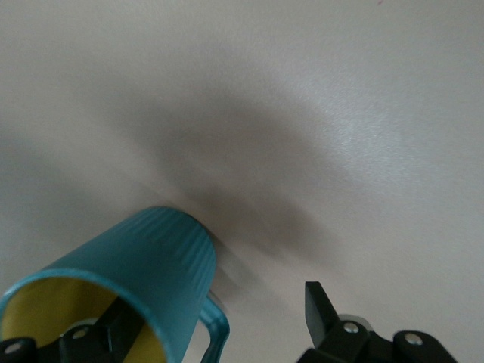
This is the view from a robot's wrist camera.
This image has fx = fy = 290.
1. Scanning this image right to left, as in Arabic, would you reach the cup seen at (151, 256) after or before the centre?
after
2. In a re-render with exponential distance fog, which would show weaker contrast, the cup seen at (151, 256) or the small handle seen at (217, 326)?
the small handle
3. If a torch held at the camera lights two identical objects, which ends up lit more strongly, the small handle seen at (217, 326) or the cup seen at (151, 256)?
the cup
